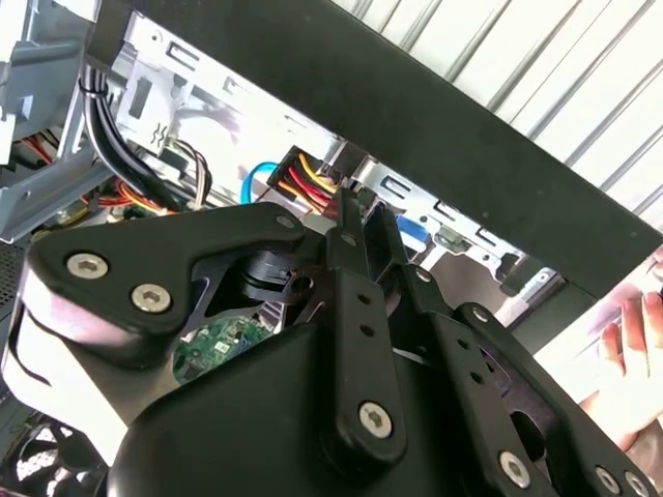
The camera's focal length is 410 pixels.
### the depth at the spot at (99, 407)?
About 6.4 cm

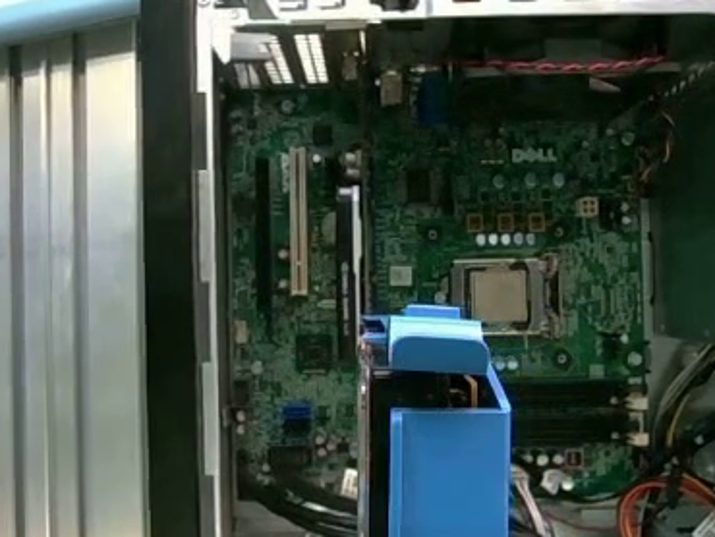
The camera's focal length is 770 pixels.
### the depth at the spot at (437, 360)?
About 12.6 cm

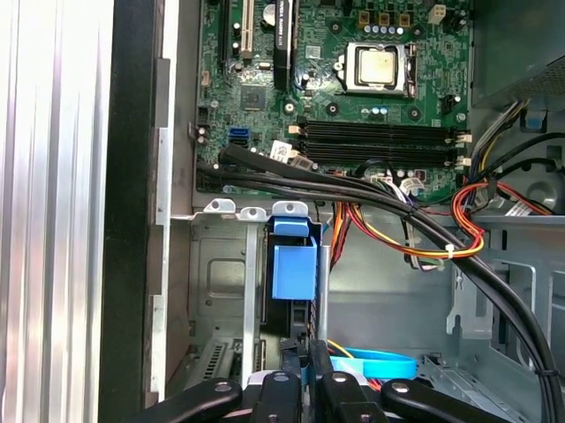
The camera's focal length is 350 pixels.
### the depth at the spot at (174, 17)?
About 15.9 cm

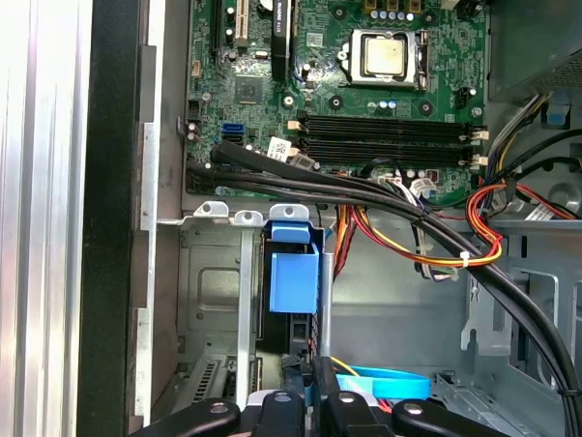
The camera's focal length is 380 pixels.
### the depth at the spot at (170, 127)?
About 26.2 cm

